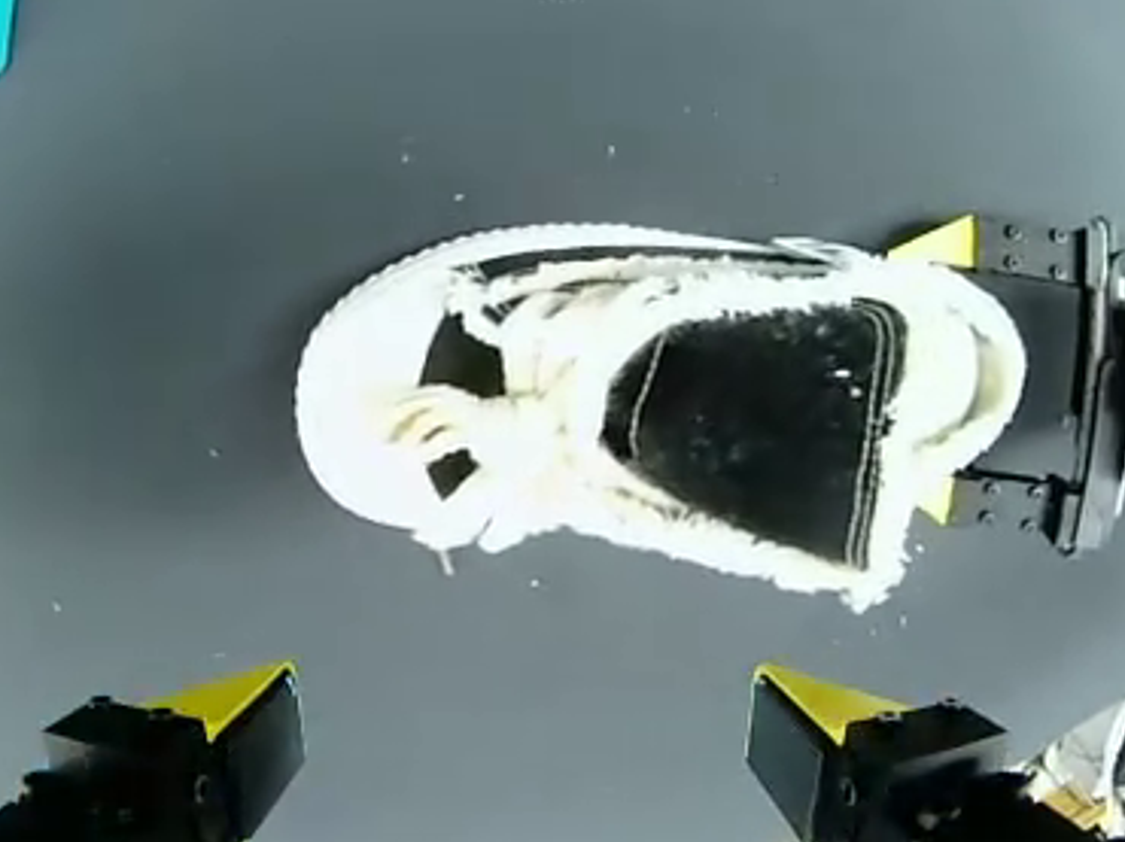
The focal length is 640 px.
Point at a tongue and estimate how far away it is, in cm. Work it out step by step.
Pixel: (749, 417)
Edges: (729, 521), (767, 318)
Size in the image = √((767 - 729)² + (521 - 318)²) = 207 px
Real size ≈ 4.7 cm
Distance from the camera = focal length × real size / size in the image = 640 × 4.7 / 207 = 14.5 cm
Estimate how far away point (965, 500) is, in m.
0.207
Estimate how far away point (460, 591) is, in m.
0.252
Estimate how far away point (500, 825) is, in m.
0.285
